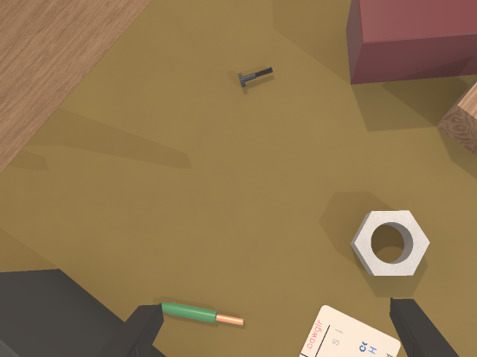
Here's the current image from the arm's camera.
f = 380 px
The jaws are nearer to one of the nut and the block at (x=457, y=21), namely the nut.
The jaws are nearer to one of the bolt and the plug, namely the plug.
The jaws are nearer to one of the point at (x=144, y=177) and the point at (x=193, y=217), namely the point at (x=193, y=217).
